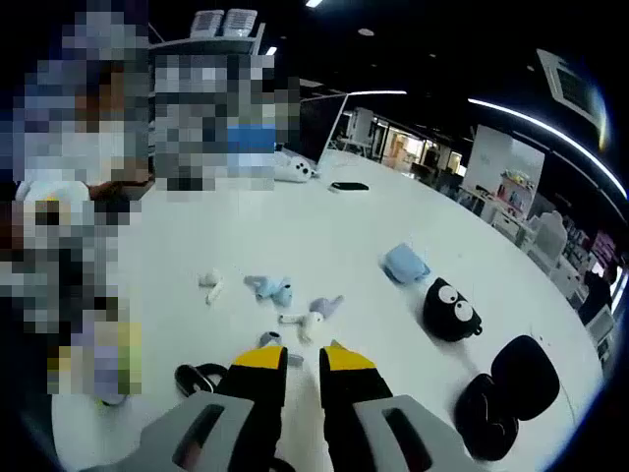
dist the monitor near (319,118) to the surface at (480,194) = 3.271 m
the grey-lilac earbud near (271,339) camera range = 0.133 m
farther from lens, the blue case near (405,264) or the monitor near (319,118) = the monitor
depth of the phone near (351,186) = 0.499 m
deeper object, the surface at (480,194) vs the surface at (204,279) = the surface at (480,194)
